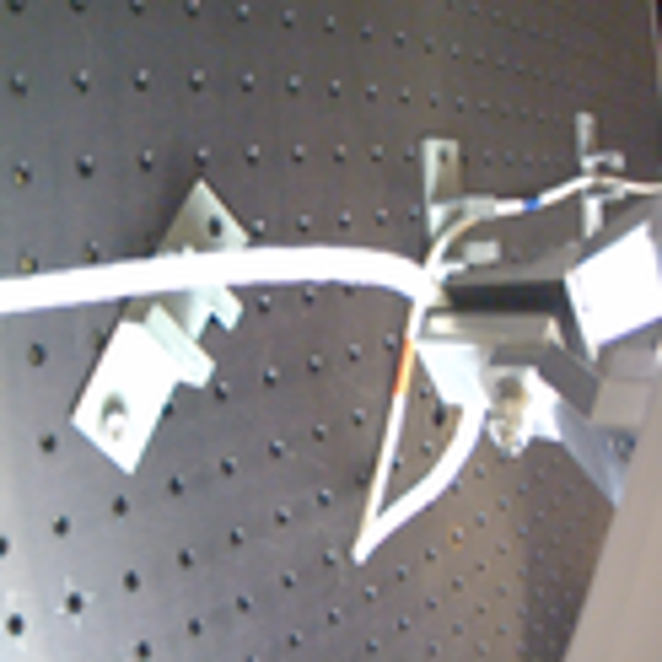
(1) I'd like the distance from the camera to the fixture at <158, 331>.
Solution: 18.8 cm
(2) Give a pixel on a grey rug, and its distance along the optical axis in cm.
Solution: I can't tell, because I don't see any grey rug.
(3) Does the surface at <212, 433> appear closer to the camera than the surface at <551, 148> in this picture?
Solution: yes
